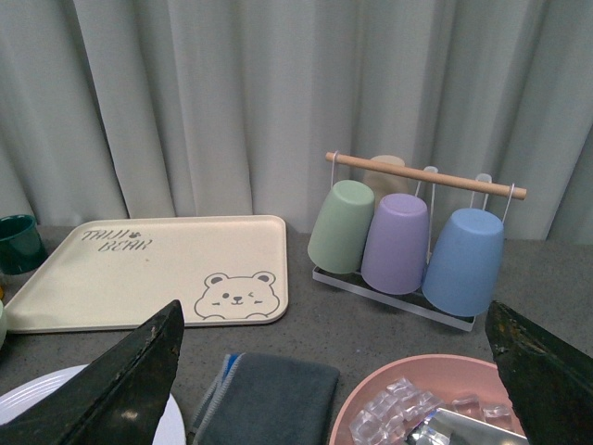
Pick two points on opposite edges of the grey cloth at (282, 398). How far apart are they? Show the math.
True size: about 13.5 cm
Edge pixels: (202, 398), (334, 398)
Size in the image = 334 - 202 = 132 px
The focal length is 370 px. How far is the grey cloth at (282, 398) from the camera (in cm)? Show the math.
Depth = focal length * true size / size in the image = 370 * 13.5 / 132 = 37.8 cm
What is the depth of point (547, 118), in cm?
57.4
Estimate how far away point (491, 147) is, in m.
0.585
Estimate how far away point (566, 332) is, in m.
0.465
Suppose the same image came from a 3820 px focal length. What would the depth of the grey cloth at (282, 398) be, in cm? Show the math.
Depth = focal length * true size / size in the image = 3820 * 13.5 / 132 = 390.7 cm
